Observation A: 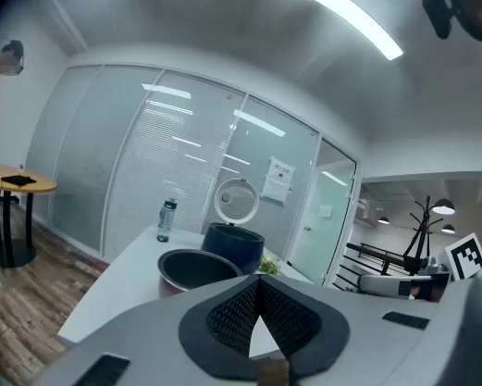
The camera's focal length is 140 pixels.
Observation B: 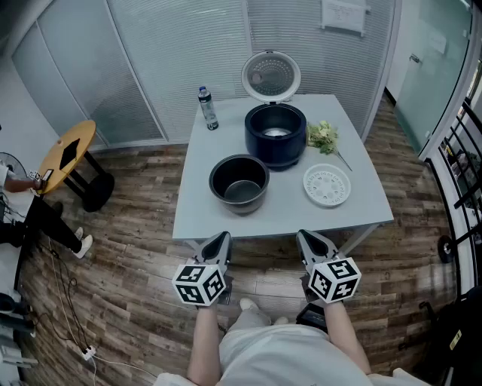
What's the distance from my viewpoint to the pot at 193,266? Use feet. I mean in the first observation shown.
Relative to the camera, the pot at 193,266 sits at a depth of 1.4 feet.
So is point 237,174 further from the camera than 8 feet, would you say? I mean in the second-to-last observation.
No
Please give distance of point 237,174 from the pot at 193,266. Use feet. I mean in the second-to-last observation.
The distance of point 237,174 from the pot at 193,266 is about 3.8 feet.
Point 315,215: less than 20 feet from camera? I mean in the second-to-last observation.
Yes
